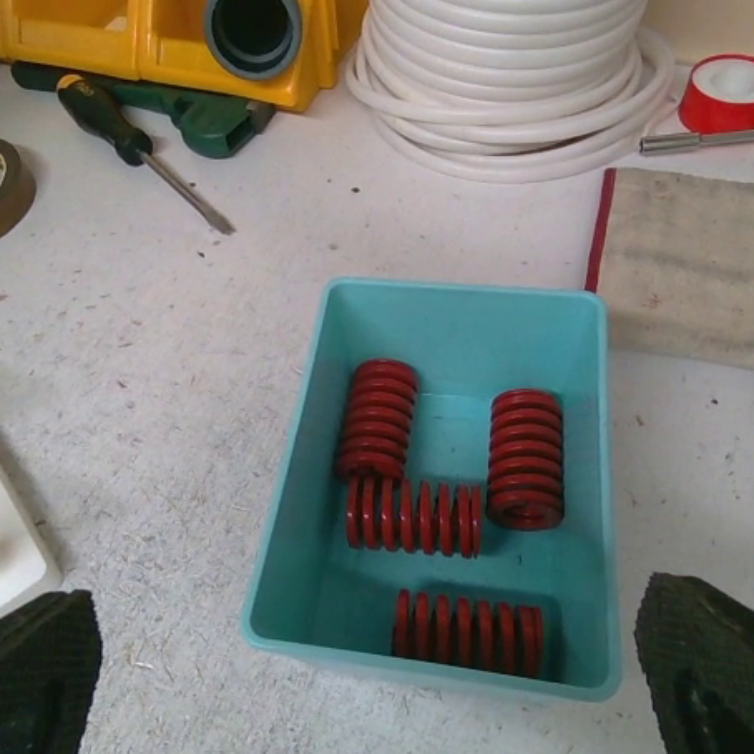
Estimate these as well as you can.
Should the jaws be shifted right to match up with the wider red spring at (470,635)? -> yes
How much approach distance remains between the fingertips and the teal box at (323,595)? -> Something like 4.9 inches.
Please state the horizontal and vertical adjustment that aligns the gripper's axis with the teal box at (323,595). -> The sideways and vertical offset from the gripper's axis to the teal box at (323,595) is 0.5 inches to the left and 4.6 inches down.
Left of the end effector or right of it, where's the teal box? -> I'm going with left.
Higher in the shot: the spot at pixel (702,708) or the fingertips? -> The fingertips are higher in the shot.
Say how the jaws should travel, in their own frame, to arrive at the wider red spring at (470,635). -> The gripper should go 1.6 inches to the right, 4.0 inches down and 3.6 inches forward.
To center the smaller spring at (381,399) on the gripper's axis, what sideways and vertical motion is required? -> In the gripper frame, pointing the fingers straight at the smaller spring at (381,399) calls for a shift of 0.4 inches to the right and 2.1 inches down.
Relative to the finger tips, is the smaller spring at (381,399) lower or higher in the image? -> In the image, the smaller spring at (381,399) appears higher than the finger tips.
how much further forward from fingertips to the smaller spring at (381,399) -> 6.8 inches forward.
